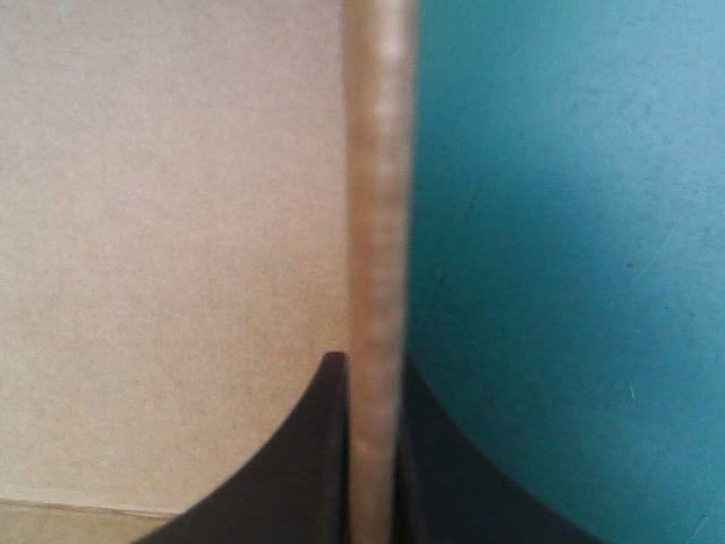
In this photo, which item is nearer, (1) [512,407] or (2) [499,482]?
(2) [499,482]

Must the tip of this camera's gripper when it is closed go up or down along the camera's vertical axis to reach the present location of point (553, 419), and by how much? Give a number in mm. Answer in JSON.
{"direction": "down", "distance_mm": 50}

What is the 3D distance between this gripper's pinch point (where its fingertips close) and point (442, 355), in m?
0.177

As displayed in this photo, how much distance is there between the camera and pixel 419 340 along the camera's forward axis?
299mm

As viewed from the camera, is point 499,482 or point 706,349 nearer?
point 499,482

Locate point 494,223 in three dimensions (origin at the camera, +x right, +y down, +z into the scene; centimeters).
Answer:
(6.8, -1.1, 28.5)

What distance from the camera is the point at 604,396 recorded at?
0.256m

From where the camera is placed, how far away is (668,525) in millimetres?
241

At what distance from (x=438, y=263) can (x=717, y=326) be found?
4.96 inches

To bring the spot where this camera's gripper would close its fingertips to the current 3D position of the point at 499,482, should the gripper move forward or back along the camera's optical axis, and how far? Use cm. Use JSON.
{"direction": "back", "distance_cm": 4.8}

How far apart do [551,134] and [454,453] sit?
0.742 feet

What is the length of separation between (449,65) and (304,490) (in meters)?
0.271

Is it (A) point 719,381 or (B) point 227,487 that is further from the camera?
(A) point 719,381

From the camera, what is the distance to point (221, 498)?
2.69 inches

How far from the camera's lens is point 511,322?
278mm

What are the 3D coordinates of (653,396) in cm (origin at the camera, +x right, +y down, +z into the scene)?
(12.7, 6.6, 24.7)

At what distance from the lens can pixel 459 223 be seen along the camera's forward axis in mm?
293

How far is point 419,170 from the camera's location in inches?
12.04

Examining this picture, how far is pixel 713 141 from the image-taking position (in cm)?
24.3

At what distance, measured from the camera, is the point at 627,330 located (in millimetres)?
253

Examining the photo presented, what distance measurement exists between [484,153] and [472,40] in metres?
0.062

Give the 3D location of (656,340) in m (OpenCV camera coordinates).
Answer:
(0.129, 0.042, 0.248)

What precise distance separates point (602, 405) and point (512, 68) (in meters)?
0.169

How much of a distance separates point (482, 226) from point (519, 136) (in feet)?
0.159

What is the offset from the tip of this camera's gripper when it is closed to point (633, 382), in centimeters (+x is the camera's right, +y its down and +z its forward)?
(12.0, 2.9, 12.8)
